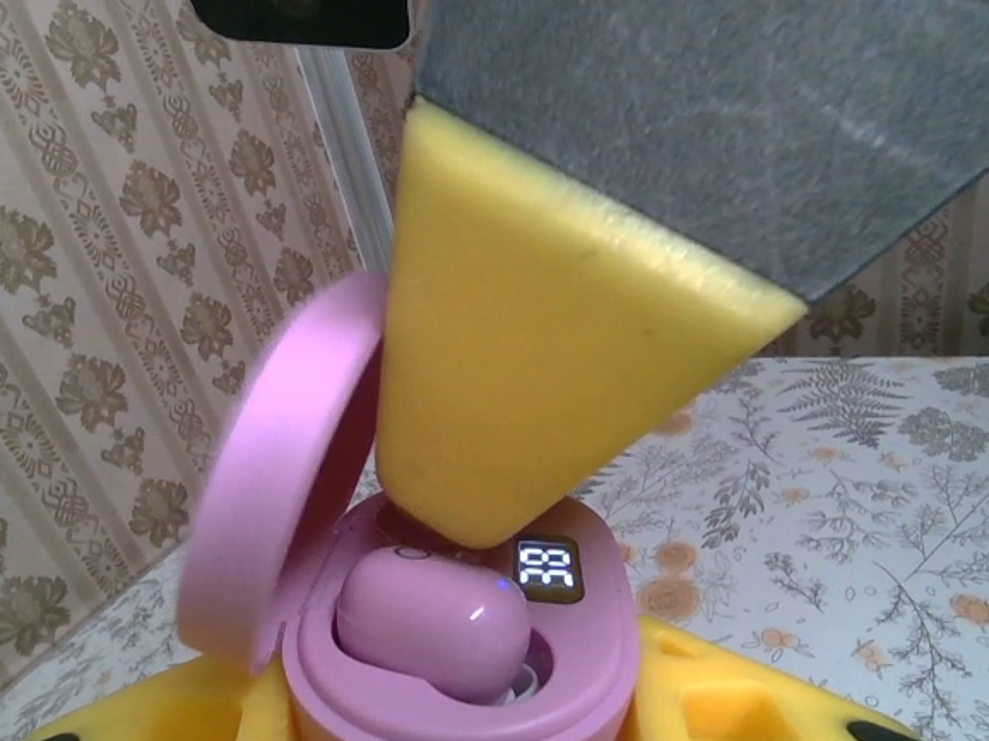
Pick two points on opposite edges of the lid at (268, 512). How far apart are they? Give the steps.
Physical size ≈ 3.9 cm
Opposite edges: (208, 653), (371, 274)
Apparent size = √((371 − 208)² + (653 − 274)²) = 413 px
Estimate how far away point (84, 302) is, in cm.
59.2
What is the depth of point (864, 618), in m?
0.378
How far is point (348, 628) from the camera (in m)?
0.068
